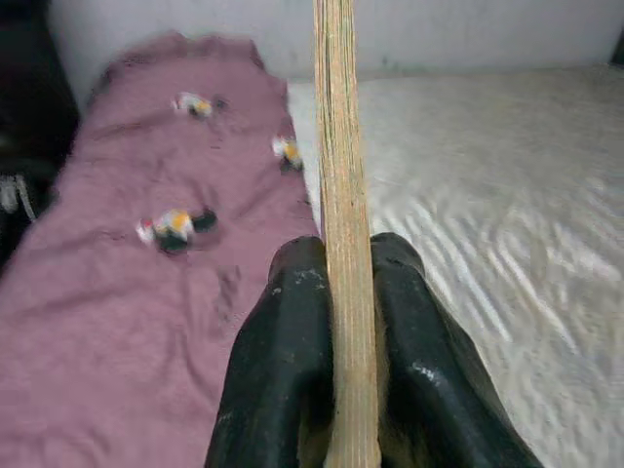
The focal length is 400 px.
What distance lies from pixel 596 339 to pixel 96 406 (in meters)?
0.58

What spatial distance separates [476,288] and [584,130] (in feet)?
2.30

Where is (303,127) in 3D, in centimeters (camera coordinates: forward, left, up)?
(97.1, 2.4, 25.9)

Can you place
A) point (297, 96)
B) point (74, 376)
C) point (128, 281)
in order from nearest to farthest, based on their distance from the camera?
point (74, 376) < point (128, 281) < point (297, 96)

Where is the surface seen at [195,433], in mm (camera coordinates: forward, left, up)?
(381, 113, -192)

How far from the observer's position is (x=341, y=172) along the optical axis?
84 millimetres

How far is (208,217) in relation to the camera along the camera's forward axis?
0.63m

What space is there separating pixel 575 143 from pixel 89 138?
1.10 meters

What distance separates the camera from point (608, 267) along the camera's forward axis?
1.956 feet

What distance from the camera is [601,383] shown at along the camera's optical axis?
44.7 cm

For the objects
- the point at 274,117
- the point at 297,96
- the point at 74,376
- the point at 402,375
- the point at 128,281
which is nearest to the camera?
the point at 402,375

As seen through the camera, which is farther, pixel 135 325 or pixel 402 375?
pixel 135 325

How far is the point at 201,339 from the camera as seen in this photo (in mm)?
463

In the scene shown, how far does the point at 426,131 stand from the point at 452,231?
39.3cm

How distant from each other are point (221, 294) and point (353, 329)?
0.46 meters

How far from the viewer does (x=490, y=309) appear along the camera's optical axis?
1.744ft

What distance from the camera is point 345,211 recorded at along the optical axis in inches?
3.15

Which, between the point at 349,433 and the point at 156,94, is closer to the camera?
the point at 349,433

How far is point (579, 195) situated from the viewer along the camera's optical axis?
752mm

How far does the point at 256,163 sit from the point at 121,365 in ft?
1.46

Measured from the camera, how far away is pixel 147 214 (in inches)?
25.72

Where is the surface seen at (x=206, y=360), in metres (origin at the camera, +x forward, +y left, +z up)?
(0.444, 0.120, -0.142)

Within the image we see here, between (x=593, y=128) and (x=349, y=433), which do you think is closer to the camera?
(x=349, y=433)
